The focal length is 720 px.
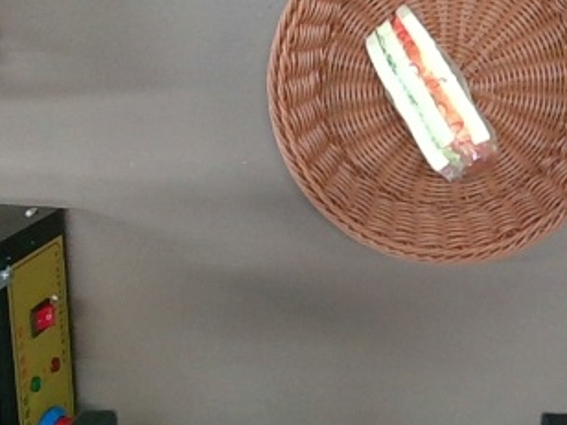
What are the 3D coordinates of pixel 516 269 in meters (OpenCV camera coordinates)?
(0.217, 0.054, 0.645)

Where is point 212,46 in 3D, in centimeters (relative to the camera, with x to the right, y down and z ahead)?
(-6.1, -14.7, 64.3)

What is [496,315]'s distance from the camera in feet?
2.166

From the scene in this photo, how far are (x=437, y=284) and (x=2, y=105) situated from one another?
1.419 feet

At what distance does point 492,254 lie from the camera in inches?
23.21

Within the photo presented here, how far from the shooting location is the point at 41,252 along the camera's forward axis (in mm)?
661

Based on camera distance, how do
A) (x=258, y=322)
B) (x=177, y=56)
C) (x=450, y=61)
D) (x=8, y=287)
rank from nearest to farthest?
1. (x=450, y=61)
2. (x=8, y=287)
3. (x=177, y=56)
4. (x=258, y=322)

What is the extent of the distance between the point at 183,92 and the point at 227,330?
0.231 meters

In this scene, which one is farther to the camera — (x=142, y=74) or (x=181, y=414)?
(x=181, y=414)

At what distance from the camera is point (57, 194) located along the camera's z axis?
0.705 meters

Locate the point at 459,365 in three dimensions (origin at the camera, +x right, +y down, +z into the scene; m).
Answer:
(0.171, 0.148, 0.679)

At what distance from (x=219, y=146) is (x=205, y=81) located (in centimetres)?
5.9

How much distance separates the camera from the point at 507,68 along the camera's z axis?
1.900ft

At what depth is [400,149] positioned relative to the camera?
625 millimetres

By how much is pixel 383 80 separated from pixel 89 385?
434 mm

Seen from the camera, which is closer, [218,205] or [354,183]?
[354,183]

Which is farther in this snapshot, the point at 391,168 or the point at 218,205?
the point at 218,205

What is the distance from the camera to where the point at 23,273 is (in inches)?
24.81

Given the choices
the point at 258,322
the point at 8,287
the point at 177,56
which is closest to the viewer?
the point at 8,287

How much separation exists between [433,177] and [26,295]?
1.185ft

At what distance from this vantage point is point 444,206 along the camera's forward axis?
627 mm

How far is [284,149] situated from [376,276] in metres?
0.159

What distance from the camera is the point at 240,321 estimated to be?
707 mm
